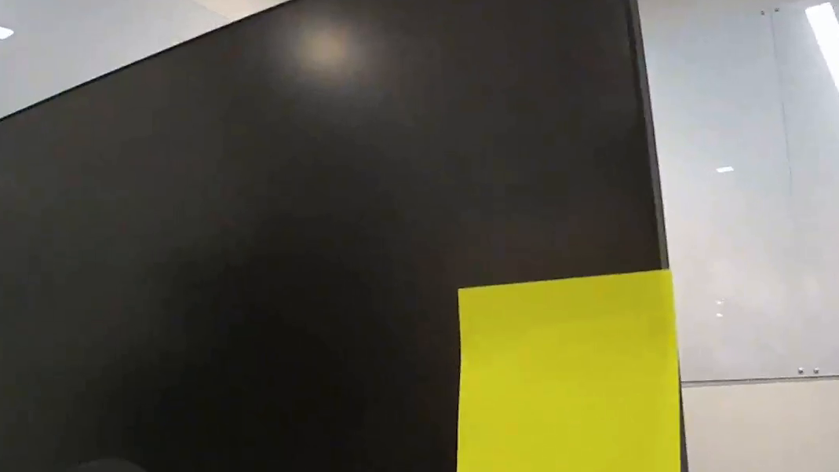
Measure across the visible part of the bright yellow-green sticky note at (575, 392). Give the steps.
Actual span ~ 7.4 cm
Opposite edges: (459, 395), (678, 390)
Apparent span = sqrt((678 - 459)**2 + (395 - 390)**2) = 219 px
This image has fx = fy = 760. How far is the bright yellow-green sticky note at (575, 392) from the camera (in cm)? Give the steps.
Distance = focal length * actual span / apparent span = 760 * 7.4 / 219 = 25.7 cm
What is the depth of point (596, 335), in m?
0.25
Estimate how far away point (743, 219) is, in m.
2.44
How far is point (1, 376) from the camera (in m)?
0.43
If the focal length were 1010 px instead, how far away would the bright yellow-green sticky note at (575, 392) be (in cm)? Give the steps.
Distance = focal length * actual span / apparent span = 1010 * 7.4 / 219 = 34.1 cm
